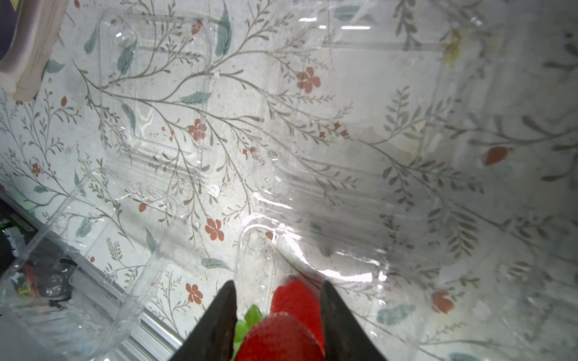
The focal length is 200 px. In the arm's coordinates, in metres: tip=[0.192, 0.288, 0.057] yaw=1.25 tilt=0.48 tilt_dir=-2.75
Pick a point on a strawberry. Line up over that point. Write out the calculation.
Strawberry: pixel (278, 340)
Spot straight below the gripper: (281, 292)
Error right in the picture ≈ 0.007 m
Error up in the picture ≈ -0.002 m
Picture right, in the arm's axes = (cos(yaw), sin(yaw)) = (cos(1.25), sin(1.25)) = (0.315, 0.949)
Picture up, in the arm's axes = (-sin(yaw), cos(yaw)) = (-0.949, 0.315)
Move = error right × picture right + error up × picture up = 0.007 × (0.315, 0.949) + (-0.002) × (-0.949, 0.315) = (0.004, 0.006) m
New position = tip + move = (0.192, 0.288) + (0.004, 0.006) = (0.196, 0.294) m
Distance to move = √(0.004² + 0.006²) = 0.007 m
Lined up already (within 0.02 m)? 0.007 < 0.02, so yes
